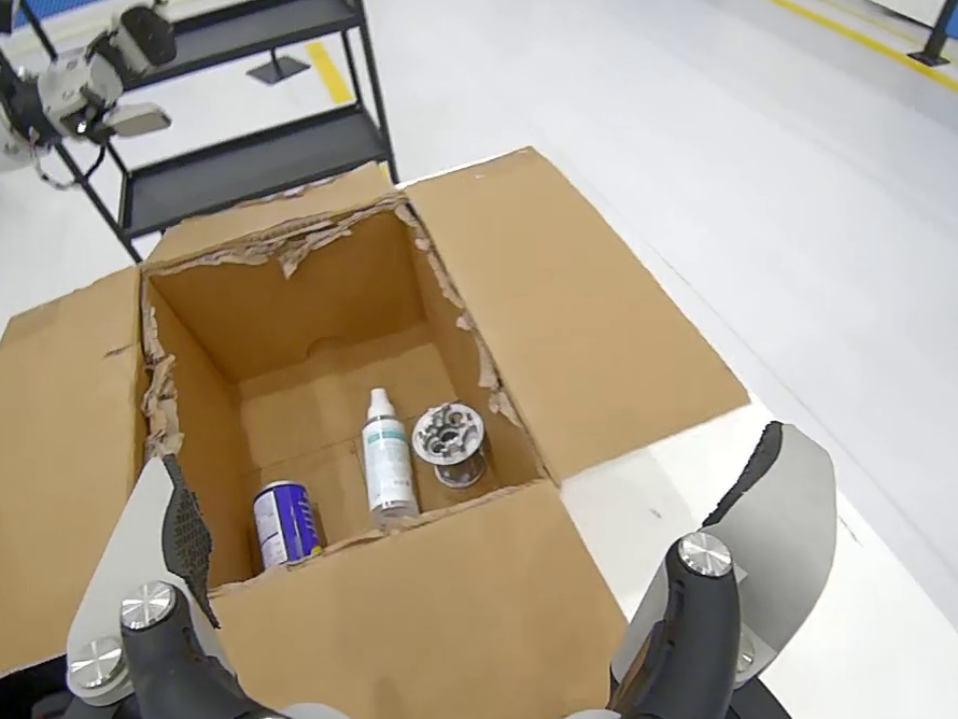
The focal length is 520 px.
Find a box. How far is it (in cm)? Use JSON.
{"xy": [240, 350], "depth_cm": 50.9}
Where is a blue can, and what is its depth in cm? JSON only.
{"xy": [283, 516], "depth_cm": 40.6}
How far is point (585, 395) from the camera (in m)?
0.29
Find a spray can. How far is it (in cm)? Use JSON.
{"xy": [384, 436], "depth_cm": 44.5}
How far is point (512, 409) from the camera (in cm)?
30.1
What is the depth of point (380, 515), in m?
0.41
